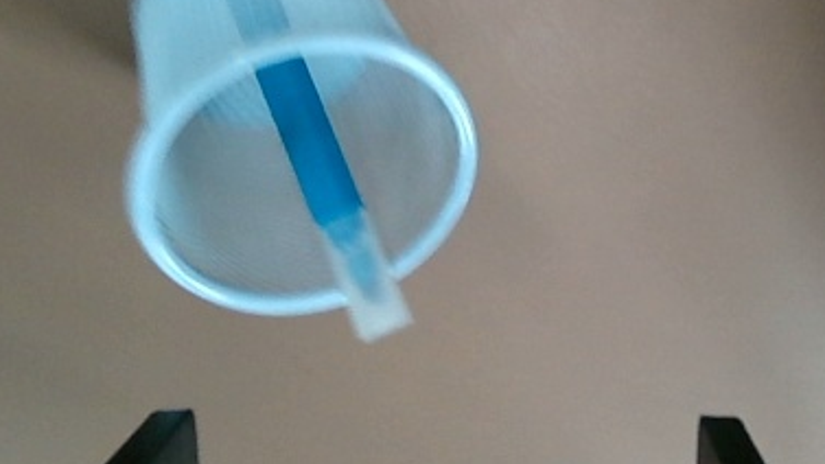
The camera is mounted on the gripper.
**Would the tool's pointing direction hit within 4 centimetres of the light blue cup at pixel column 294, row 149?**
no

**What advance is still needed to bring the fingertips level with the light blue cup at pixel column 294, row 149 (centimeters)? Leave out the unit.**
7.8

